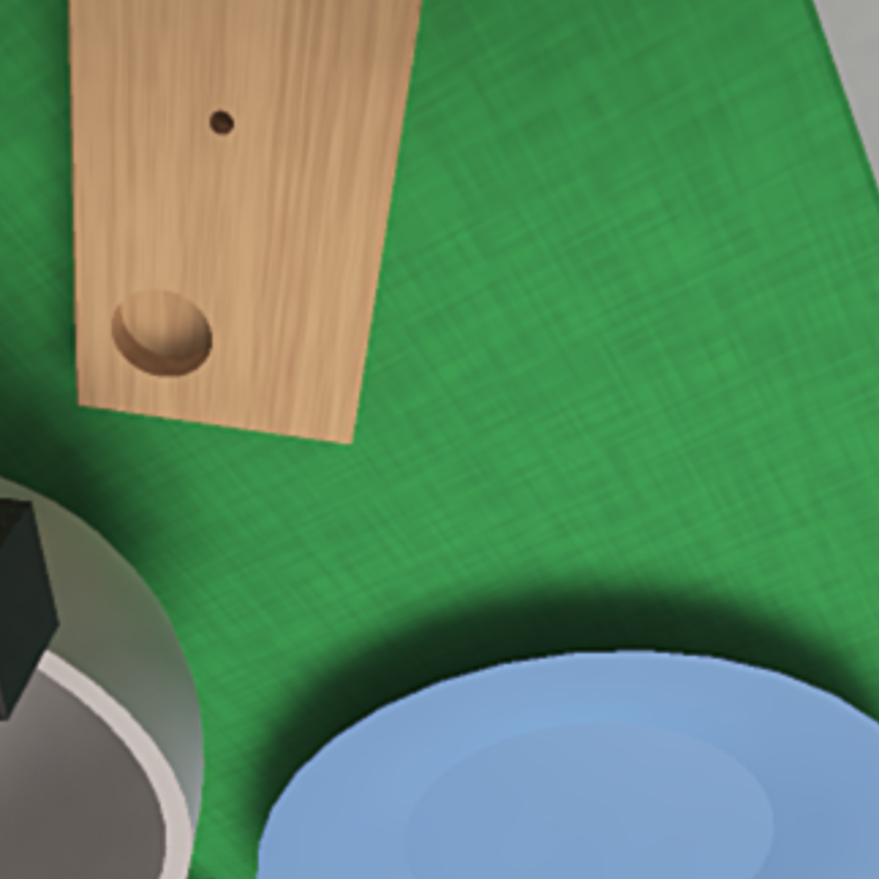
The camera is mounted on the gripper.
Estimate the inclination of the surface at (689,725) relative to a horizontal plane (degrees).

Roughly 20°

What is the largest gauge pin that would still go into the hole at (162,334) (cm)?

Roughly 2 centimeters

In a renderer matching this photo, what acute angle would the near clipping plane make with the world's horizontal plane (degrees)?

Roughly 35°

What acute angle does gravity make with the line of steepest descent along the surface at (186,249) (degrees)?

Roughly 90°

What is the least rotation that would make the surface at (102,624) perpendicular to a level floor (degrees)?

Roughly 6°

